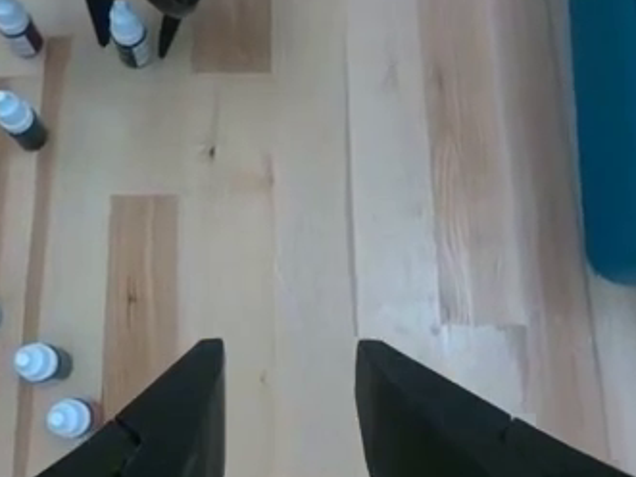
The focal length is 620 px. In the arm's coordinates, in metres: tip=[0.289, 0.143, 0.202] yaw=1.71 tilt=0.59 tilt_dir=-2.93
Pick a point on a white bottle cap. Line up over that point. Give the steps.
White bottle cap: pixel (33, 356)
Going straight down, the gripper lands at: (270, 390)
Error right in the image ≈ -0.111 m
Error up in the image ≈ 0.014 m
Image right, in the arm's axes = (cos(yaw), sin(yaw)) = (cos(1.71), sin(1.71)) = (-0.139, 0.990)
Image up, in the arm's axes = (-sin(yaw), cos(yaw)) = (-0.990, -0.139)
Move = error right × image right + error up × image up = -0.111 × (-0.139, 0.990) + 0.014 × (-0.990, -0.139) = (0.002, -0.112) m
New position = tip + move = (0.289, 0.143) + (0.002, -0.112) = (0.291, 0.031) m
Distance to move = √(0.002² + (-0.112)²) = 0.112 m
Lined up before the move (within 0.02 m)? 0.112 ≥ 0.02, so no
